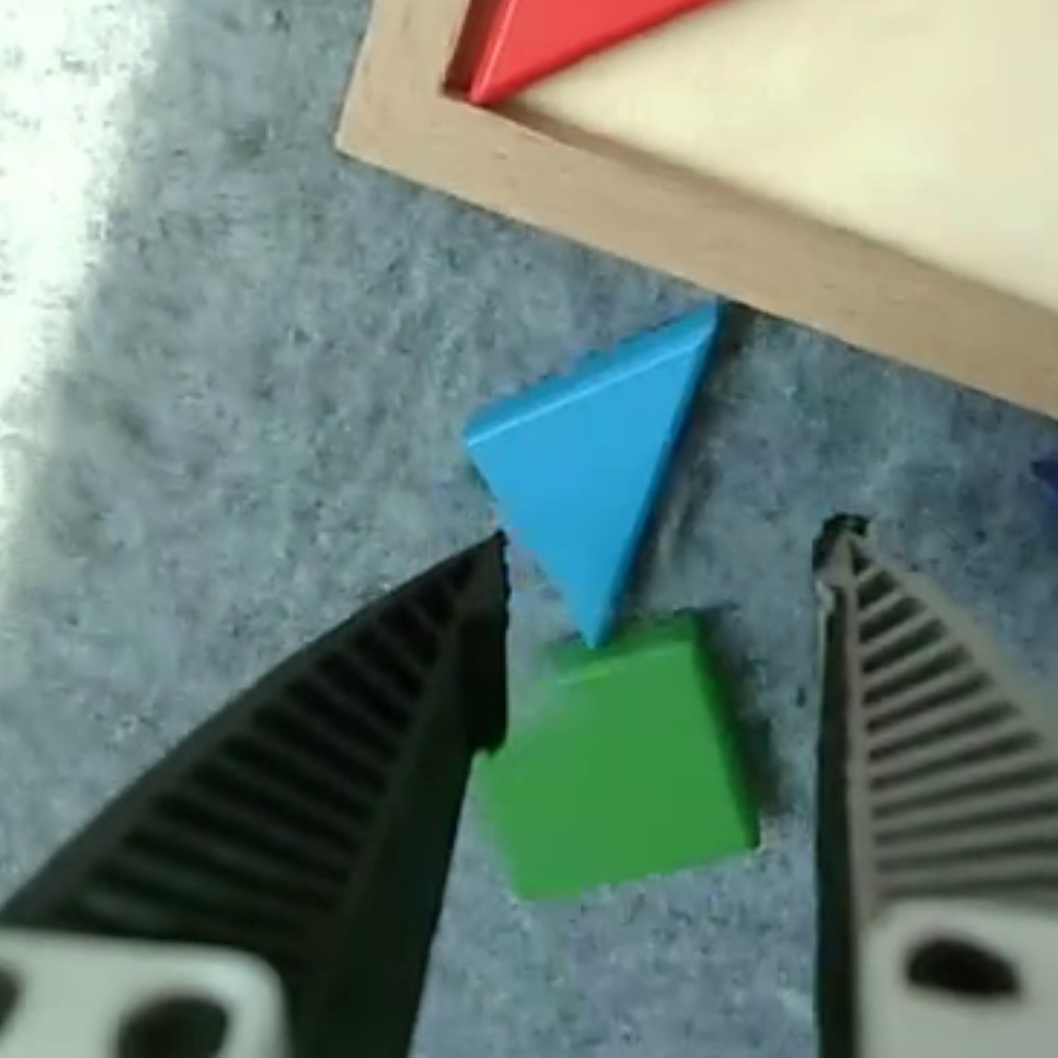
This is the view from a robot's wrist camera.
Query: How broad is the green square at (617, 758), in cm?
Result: ~3.5cm.
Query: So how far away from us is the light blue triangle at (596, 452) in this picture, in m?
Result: ~0.155m.
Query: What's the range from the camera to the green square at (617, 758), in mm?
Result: ~170mm.
